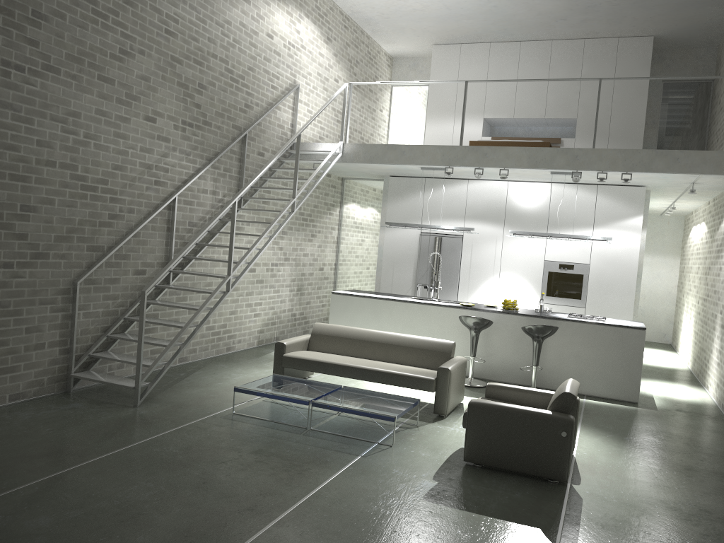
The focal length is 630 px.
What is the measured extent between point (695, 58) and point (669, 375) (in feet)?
20.2

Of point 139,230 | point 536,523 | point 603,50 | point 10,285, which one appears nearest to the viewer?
point 536,523

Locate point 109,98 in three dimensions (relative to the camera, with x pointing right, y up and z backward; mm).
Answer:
(-2636, 1803, -6539)

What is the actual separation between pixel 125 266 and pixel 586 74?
9289mm

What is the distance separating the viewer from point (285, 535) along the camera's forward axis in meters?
3.69

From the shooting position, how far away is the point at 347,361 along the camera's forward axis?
23.0 ft

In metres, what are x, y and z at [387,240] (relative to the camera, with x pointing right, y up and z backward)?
(0.46, 0.55, -11.23)

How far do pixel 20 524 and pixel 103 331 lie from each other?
3.43 meters

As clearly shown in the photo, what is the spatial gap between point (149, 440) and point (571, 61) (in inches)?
414

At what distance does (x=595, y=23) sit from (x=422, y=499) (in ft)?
32.2

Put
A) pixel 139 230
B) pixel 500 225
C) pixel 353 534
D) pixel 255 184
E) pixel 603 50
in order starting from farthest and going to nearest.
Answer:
pixel 603 50 → pixel 500 225 → pixel 255 184 → pixel 139 230 → pixel 353 534

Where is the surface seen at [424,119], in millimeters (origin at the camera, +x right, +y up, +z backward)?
(1402, 3413, -14046)

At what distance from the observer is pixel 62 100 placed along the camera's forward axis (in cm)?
600

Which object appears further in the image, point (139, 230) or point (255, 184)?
point (255, 184)

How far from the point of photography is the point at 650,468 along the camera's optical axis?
5.48 metres

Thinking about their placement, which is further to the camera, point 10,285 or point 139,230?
point 139,230

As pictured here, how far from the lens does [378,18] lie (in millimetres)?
11837

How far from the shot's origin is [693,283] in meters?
11.9

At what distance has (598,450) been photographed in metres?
5.89

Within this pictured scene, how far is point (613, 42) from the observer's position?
1178cm

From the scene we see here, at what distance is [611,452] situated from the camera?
19.2 ft

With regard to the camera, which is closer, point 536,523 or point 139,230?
point 536,523

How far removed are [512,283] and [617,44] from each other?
518cm
